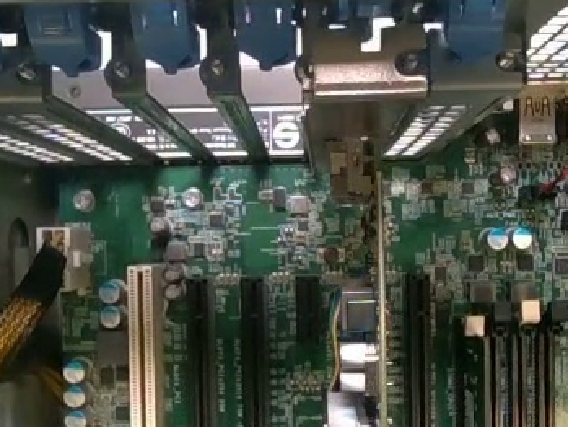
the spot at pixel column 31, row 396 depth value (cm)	23.4
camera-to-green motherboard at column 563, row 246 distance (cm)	24.2
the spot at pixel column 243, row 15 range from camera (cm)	12.5
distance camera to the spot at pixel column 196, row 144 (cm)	21.5
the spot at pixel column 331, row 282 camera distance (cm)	24.4
